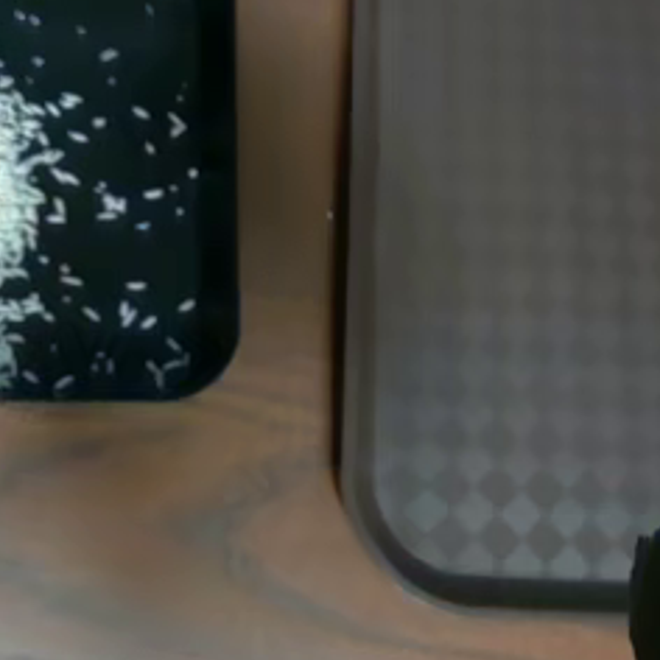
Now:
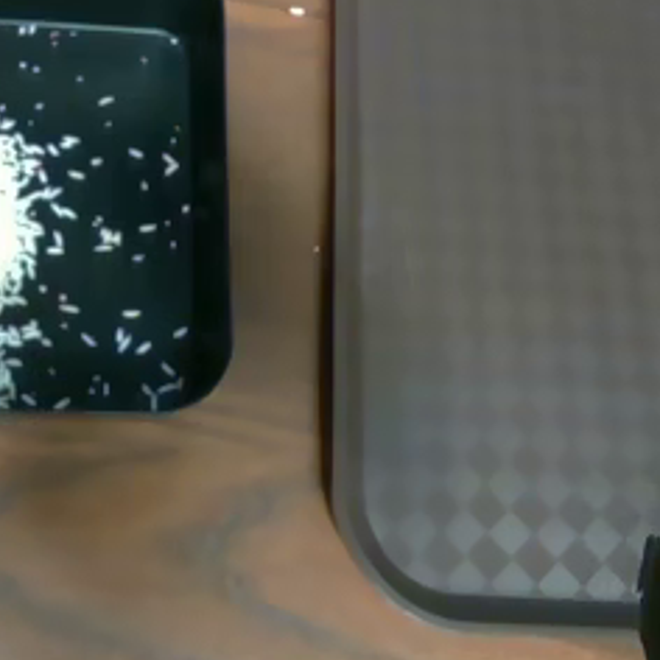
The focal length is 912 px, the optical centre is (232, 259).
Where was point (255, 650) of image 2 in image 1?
[261, 630]
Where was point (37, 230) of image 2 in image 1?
[38, 197]
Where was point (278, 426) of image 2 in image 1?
[287, 403]
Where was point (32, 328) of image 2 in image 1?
[33, 302]
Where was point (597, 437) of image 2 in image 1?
[615, 415]
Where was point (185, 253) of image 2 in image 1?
[192, 220]
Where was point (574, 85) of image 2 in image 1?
[609, 36]
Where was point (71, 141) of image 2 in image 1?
[72, 99]
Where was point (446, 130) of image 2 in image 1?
[470, 86]
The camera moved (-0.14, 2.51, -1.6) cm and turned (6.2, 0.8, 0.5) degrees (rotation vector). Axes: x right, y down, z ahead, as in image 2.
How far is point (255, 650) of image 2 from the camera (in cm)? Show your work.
Same point in image 1: (261, 630)
Lens distortion: small
Without the rotation = (261, 630) rotated by (-6.2, -0.8, -0.5) degrees = (253, 750)
Parallax in y = 750 - 650 = 100 px
Pixels from centre = 750 - 259 = 491 px
Depth = (focal length × move down - pixels from centre × move ahead) / parallax = (912 × 2.51 - 491 × (-1.6)) / 100 = (2289.12 - (-785.6)) / 100 = 3074.72 / 100 = 30.7 cm
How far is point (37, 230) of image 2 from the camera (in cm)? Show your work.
Same point in image 1: (38, 197)
Lens distortion: small
Without the rotation = (38, 197) rotated by (-6.2, -0.8, -0.5) degrees = (25, 298)
Parallax in y = 298 - 230 = 68 px
Pixels from centre = 298 - 259 = 39 px
Depth = (focal length × move down - pixels from centre × move ahead) / parallax = (912 × 2.51 - 39 × (-1.6)) / 68 = (2289.12 - (-62.4)) / 68 = 2351.52 / 68 = 34.6 cm
